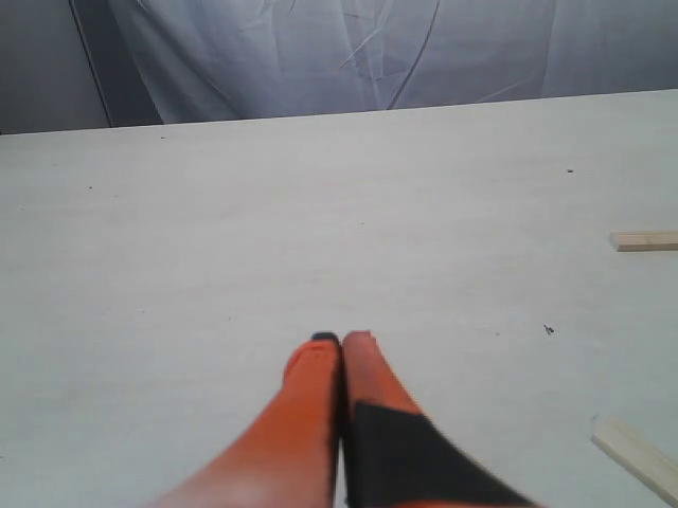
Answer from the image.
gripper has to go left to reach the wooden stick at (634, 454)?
no
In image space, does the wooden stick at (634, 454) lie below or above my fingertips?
below
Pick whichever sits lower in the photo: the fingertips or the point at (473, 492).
the point at (473, 492)
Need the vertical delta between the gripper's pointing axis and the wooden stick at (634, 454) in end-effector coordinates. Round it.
down 5 inches
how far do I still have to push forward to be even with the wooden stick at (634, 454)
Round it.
about 5 inches
